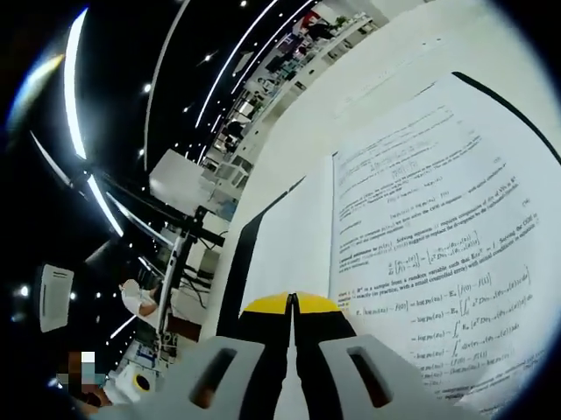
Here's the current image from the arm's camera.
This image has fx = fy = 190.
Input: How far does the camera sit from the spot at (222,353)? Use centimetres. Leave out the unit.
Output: 4.8
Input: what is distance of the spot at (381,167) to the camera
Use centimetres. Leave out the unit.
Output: 14.3
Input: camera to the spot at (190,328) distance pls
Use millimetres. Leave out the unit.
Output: 1401
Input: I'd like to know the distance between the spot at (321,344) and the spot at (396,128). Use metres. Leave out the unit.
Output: 0.185
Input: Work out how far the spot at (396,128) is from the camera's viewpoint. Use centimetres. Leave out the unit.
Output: 14.4
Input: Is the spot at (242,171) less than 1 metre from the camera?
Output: no
